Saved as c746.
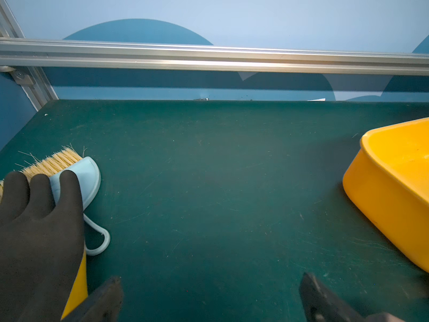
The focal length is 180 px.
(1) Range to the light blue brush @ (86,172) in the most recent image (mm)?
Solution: 204 millimetres
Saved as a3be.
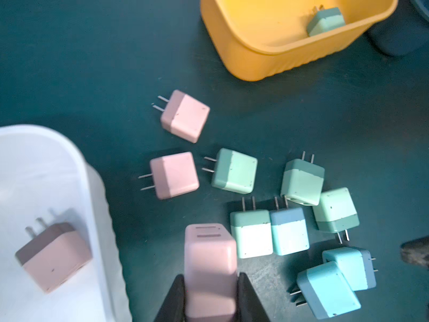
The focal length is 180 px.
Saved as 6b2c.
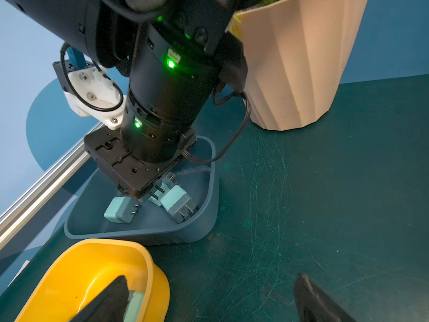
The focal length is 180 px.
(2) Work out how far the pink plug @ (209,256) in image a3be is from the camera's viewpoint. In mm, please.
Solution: 71 millimetres
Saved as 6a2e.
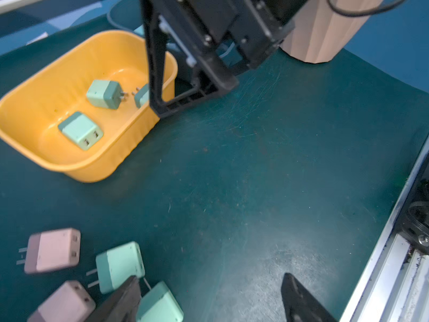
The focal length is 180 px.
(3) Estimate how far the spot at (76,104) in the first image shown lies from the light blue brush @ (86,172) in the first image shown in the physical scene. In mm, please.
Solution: 199 millimetres
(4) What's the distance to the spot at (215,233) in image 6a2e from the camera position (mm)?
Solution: 244 millimetres
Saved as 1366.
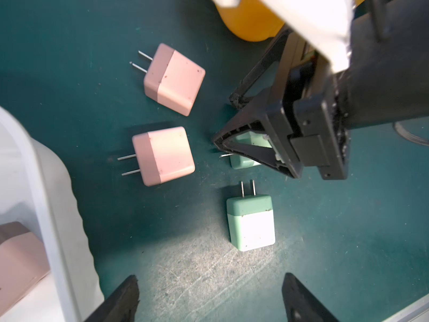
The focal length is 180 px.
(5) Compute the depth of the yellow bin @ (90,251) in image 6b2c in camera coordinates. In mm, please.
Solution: 221 millimetres
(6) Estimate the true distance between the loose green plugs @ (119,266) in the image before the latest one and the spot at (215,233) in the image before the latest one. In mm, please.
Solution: 120 millimetres
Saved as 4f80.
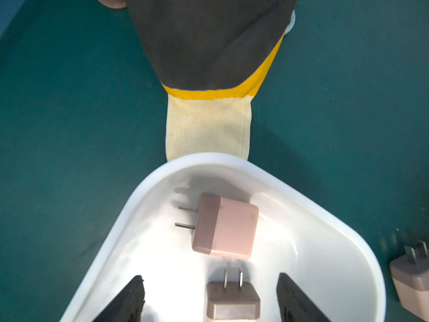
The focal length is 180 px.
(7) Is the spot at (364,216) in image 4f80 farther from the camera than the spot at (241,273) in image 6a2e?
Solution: No
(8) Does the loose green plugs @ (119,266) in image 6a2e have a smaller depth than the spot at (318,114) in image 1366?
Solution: No
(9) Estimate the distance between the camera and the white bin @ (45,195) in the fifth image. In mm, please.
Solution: 91 millimetres
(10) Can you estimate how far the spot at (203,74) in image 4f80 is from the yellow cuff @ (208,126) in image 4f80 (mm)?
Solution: 38 millimetres
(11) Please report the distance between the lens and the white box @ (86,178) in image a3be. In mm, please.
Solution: 136 millimetres
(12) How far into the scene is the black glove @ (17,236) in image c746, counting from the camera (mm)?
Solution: 133 millimetres
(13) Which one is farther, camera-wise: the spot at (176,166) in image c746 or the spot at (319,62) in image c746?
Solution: The spot at (319,62) in image c746
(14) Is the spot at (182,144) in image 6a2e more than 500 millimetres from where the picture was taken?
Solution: No
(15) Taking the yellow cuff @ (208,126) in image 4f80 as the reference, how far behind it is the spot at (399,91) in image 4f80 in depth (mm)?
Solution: 27 millimetres
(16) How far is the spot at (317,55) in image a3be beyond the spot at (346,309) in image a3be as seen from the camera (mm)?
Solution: 80 millimetres
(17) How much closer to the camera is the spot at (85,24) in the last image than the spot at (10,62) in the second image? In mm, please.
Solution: 57 millimetres
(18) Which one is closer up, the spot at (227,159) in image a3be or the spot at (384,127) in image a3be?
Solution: The spot at (227,159) in image a3be
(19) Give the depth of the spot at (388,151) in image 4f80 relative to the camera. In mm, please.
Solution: 177 millimetres
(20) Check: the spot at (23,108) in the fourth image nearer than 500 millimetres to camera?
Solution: Yes
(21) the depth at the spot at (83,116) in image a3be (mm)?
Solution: 207 millimetres
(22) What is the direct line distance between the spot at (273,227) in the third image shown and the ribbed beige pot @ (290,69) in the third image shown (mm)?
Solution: 189 millimetres
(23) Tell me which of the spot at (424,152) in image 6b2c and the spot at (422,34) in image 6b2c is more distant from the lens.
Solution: The spot at (422,34) in image 6b2c
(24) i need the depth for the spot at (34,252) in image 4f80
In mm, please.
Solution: 138 millimetres
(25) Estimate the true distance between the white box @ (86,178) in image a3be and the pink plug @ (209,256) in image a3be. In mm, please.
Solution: 119 millimetres
